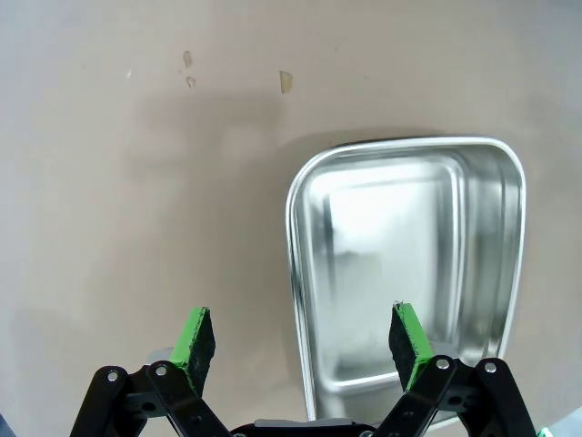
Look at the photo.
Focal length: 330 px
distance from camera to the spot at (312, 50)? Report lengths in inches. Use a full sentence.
From where the picture was taken, the spot at (312, 50) is about 6.6 in away.
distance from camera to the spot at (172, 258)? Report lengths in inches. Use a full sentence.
From where the picture was taken, the spot at (172, 258) is about 7.6 in away.
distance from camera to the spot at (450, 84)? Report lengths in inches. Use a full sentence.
From where the picture was taken, the spot at (450, 84) is about 6.9 in away.
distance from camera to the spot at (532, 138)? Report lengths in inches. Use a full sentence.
From where the picture was taken, the spot at (532, 138) is about 7.4 in away.
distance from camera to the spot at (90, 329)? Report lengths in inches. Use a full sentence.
From where the picture was taken, the spot at (90, 329) is about 7.9 in away.
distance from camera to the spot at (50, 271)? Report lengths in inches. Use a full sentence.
From where the picture was taken, the spot at (50, 271) is about 7.5 in away.
